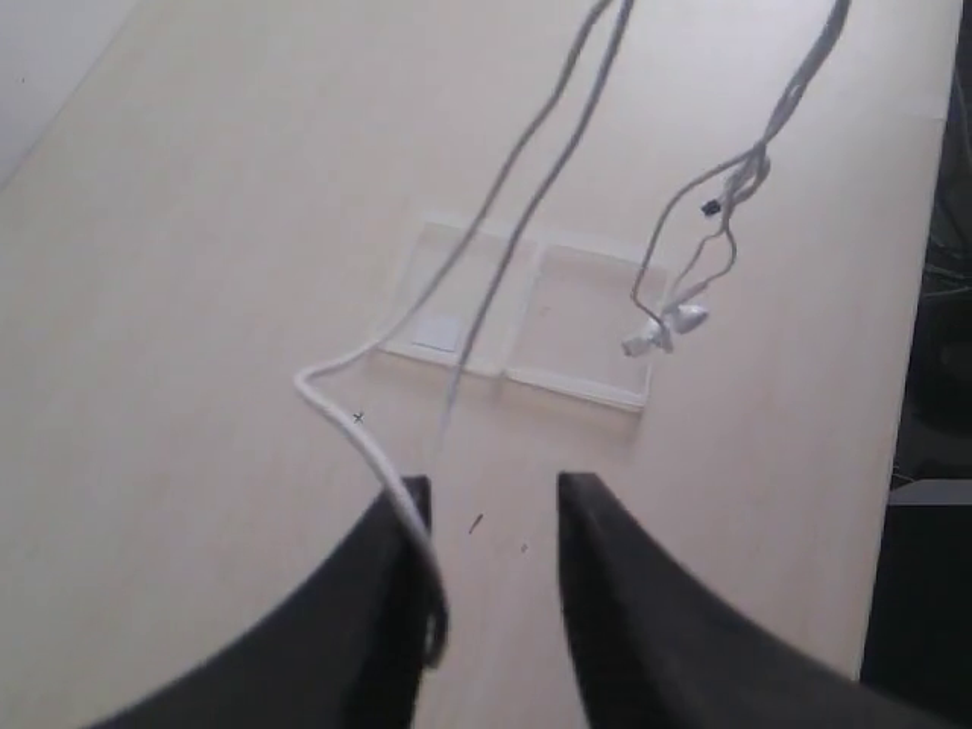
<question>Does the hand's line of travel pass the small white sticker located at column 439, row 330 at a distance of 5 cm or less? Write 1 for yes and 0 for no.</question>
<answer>0</answer>
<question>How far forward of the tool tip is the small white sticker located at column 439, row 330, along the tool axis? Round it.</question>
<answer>38 cm</answer>
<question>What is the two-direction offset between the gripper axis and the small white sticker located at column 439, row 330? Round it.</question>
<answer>left: 3 cm / down: 11 cm</answer>
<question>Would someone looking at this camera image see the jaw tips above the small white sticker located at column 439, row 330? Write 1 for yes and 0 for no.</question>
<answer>0</answer>
